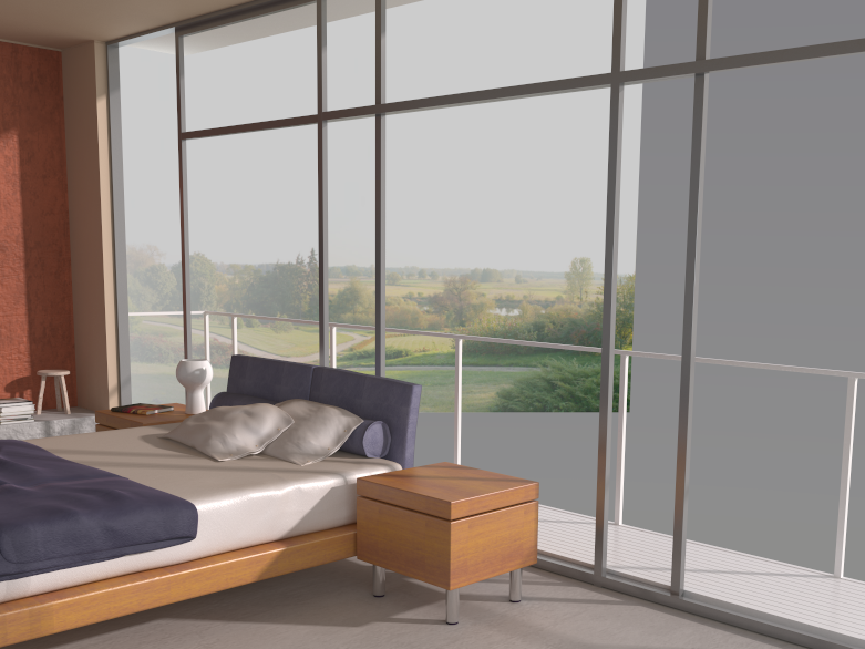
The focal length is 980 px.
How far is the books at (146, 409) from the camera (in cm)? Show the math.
Edges: (113, 407), (172, 411)
True span ≈ 37.8 cm
Apparent span = √((172 - 113)² + (411 - 407)²) = 59 px
Depth = focal length · true span / apparent span = 980 · 37.8 / 59 = 627.9 cm
